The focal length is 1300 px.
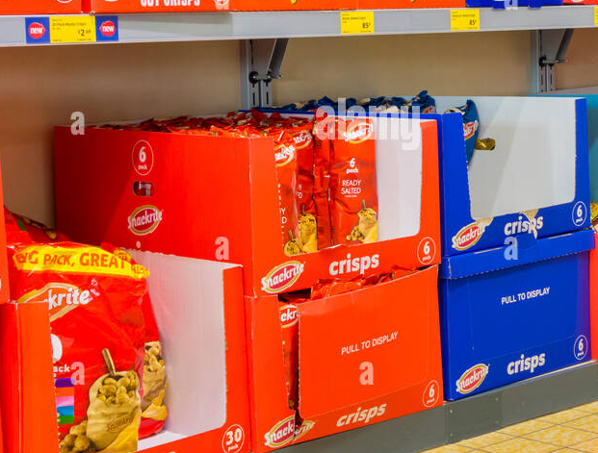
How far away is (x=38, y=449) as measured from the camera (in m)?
2.38

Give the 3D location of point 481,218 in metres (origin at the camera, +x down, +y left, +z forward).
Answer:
(-0.02, -0.47, 3.31)

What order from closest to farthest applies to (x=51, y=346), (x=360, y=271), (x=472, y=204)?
(x=51, y=346) < (x=360, y=271) < (x=472, y=204)

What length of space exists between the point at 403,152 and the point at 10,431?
1.09 metres

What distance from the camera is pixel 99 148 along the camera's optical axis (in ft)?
9.70

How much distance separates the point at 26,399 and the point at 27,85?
0.96 metres

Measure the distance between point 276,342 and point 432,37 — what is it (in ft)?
5.14

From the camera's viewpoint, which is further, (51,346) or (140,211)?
(140,211)

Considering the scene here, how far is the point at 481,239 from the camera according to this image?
312 cm

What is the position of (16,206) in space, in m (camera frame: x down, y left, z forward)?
(-0.05, 0.66, 3.07)

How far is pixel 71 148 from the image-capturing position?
119 inches

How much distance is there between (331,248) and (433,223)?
300mm

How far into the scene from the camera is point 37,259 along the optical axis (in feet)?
8.04

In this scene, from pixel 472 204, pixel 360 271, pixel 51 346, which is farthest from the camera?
pixel 472 204

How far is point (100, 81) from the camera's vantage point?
3185 millimetres

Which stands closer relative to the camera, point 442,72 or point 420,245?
point 420,245

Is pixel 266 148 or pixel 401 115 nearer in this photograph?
pixel 266 148

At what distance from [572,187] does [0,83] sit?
4.90 feet

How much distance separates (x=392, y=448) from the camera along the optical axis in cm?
300

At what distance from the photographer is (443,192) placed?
3031 millimetres

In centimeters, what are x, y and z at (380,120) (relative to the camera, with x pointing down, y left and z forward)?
(-24, -19, 297)

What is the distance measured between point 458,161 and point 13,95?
1.05m

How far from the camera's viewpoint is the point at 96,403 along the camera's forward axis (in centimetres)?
249
